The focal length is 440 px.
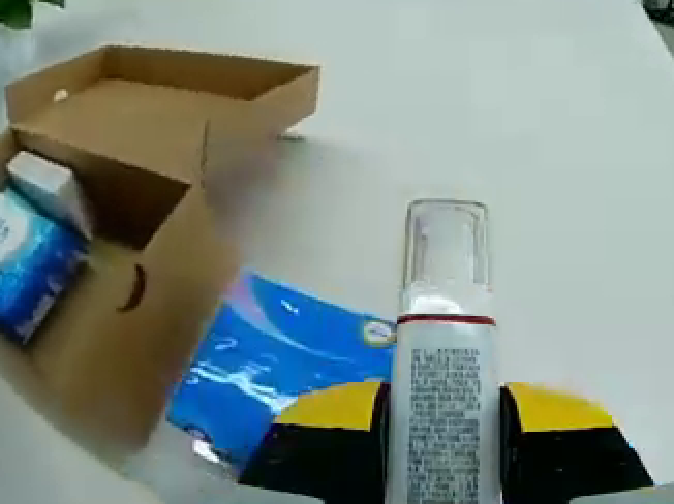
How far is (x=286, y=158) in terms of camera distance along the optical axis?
0.40 m

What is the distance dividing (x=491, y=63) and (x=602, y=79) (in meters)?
0.15

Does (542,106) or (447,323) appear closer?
(447,323)

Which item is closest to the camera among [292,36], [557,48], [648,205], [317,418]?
[317,418]

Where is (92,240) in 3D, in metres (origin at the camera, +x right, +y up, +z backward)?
(-0.229, 0.002, -0.359)

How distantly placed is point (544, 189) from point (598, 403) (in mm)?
193

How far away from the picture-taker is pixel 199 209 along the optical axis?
26.0 cm

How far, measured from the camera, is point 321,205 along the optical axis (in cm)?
35.9

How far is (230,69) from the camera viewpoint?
0.38 meters

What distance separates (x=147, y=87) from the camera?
16.56 inches

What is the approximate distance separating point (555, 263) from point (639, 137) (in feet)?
0.71

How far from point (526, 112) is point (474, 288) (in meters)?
0.37

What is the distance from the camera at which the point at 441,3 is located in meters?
0.60

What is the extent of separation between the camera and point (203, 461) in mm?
244

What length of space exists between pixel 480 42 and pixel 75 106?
0.50 meters

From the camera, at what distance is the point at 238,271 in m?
0.32

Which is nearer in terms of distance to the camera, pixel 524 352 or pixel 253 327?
pixel 253 327

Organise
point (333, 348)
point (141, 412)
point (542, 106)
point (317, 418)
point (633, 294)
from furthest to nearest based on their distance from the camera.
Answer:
point (542, 106), point (633, 294), point (141, 412), point (333, 348), point (317, 418)

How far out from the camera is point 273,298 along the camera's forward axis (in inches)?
9.27

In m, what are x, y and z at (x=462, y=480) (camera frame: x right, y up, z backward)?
(0.026, -0.054, -0.089)

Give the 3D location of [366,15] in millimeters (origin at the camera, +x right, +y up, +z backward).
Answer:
(34, 352, -584)

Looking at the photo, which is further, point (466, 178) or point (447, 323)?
point (466, 178)

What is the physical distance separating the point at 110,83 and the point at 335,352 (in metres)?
0.42
